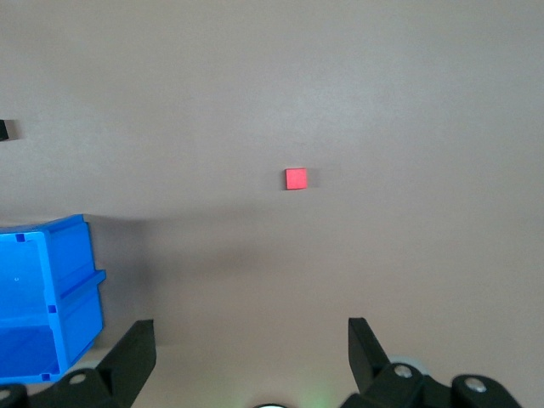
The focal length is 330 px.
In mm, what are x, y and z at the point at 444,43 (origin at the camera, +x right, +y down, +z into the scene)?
(304, -288, 580)

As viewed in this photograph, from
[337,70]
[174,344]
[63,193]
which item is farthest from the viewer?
[174,344]

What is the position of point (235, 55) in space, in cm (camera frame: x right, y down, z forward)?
(-7.0, -26.8, 58.6)

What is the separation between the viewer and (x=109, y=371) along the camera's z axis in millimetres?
113

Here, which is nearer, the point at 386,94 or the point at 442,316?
the point at 386,94

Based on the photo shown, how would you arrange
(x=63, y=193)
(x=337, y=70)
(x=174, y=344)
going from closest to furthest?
(x=337, y=70), (x=63, y=193), (x=174, y=344)

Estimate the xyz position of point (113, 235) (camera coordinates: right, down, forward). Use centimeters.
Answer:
(-31.4, 5.8, 64.0)

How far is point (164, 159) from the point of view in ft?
2.02

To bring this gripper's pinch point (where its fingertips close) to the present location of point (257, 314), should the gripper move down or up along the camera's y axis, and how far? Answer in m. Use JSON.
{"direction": "down", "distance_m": 0.160}

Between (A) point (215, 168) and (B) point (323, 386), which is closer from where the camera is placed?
(A) point (215, 168)

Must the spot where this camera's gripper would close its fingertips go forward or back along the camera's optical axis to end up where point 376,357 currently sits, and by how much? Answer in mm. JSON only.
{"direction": "back", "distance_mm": 49}

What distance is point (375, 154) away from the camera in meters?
0.61

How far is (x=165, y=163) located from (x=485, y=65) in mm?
611

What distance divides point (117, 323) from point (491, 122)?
0.83 meters

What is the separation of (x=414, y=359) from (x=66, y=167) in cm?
79.3

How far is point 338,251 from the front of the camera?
64.2cm

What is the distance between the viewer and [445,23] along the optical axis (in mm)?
574

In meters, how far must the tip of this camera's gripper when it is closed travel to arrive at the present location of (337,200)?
0.49

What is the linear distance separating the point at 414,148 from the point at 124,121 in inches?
21.27

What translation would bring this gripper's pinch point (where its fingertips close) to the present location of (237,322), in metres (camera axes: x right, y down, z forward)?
(-0.063, 0.179, 0.504)

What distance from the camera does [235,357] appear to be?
680mm

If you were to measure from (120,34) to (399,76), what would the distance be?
19.94 inches

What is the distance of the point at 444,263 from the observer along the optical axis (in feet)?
2.12

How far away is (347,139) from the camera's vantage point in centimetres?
60.8

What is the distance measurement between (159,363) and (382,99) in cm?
68.7

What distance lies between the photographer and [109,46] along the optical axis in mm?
585

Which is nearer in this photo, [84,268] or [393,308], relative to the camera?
[84,268]
